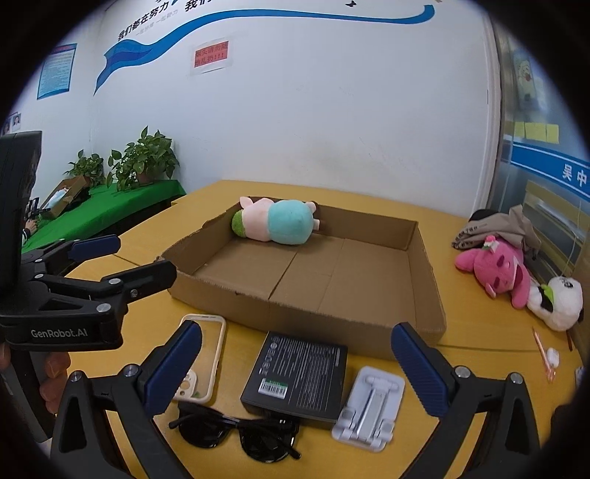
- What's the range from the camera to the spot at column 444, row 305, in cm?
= 36.8
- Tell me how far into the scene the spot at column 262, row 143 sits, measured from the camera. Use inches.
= 39.0
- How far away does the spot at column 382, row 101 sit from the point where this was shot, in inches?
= 29.1
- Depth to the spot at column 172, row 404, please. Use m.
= 0.204
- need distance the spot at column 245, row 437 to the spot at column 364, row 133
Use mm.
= 1034
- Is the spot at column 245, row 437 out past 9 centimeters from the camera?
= yes
